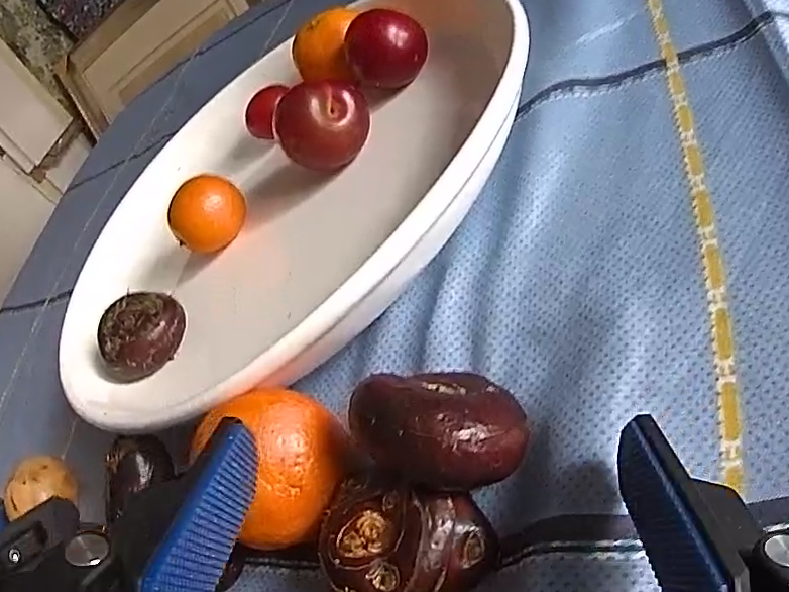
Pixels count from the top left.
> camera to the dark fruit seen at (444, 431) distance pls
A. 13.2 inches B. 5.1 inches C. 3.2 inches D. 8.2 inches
B
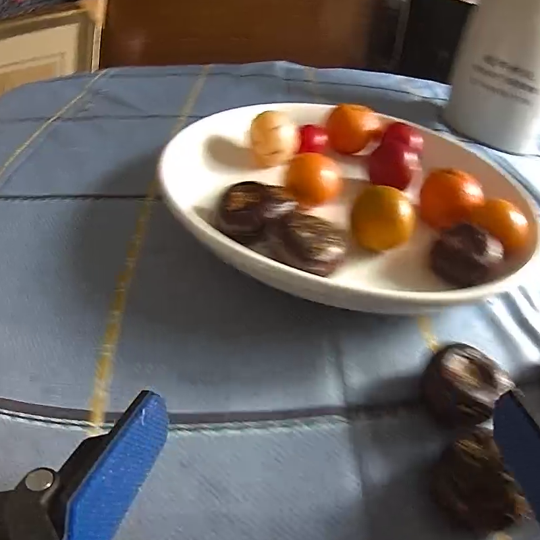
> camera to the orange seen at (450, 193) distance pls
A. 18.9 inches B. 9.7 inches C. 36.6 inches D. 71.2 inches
B
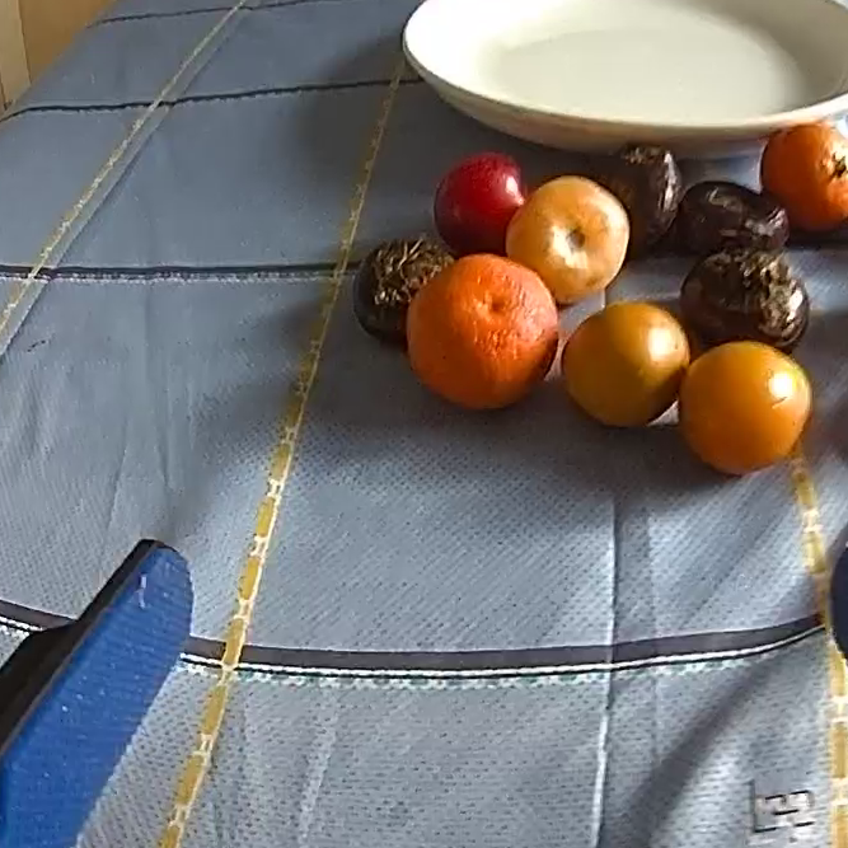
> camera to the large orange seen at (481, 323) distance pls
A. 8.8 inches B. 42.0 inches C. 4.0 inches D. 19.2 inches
A
